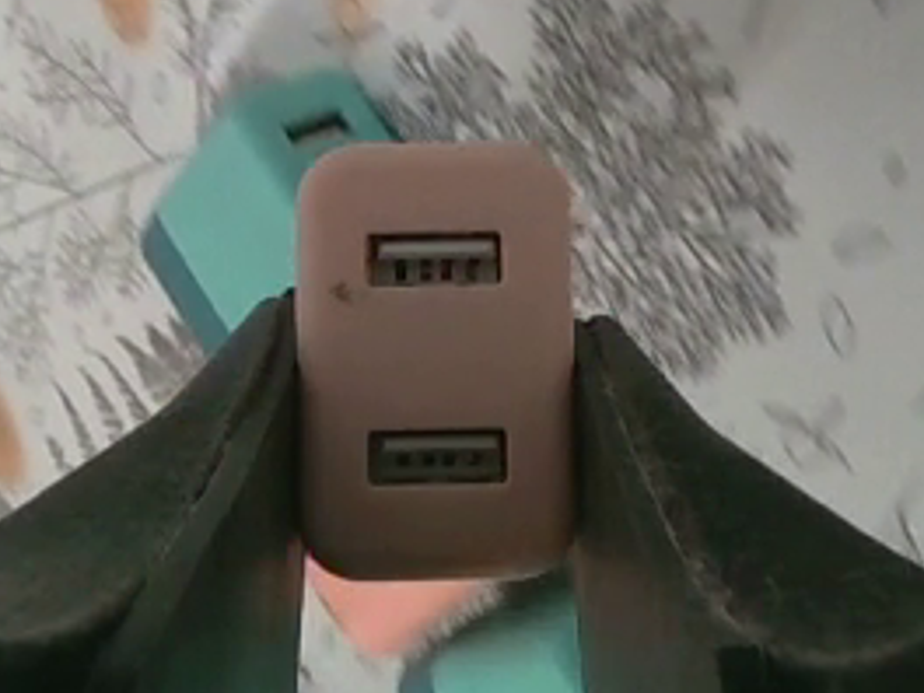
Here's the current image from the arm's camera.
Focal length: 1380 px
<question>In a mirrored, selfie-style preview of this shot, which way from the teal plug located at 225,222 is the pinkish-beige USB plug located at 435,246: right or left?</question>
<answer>left</answer>
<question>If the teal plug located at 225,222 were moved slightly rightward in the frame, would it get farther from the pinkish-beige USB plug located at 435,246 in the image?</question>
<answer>no</answer>
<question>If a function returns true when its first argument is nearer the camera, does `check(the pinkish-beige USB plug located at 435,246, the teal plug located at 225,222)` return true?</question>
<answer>yes</answer>
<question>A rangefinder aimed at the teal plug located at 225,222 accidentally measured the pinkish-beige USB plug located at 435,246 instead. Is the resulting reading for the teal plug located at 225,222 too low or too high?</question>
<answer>too low</answer>
